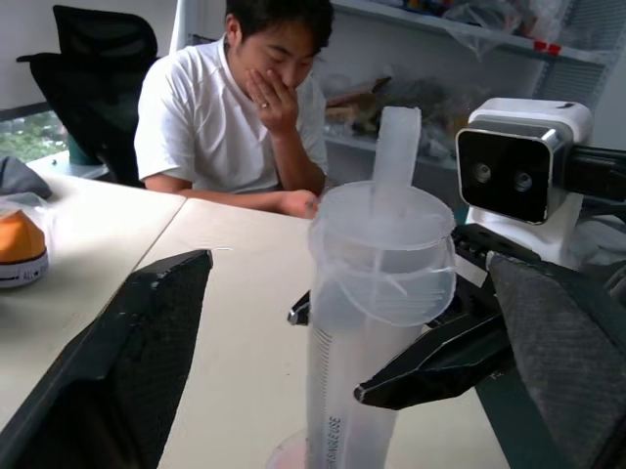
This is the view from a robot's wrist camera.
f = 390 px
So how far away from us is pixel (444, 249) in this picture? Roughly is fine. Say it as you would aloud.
eleven centimetres

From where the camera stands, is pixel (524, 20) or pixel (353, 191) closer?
pixel (353, 191)

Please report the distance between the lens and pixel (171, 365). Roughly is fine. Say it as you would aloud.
seven centimetres

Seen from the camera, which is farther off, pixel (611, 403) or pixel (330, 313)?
pixel (330, 313)

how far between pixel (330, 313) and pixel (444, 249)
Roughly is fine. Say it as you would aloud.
four centimetres

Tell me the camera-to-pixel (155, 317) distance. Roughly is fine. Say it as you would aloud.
seven centimetres

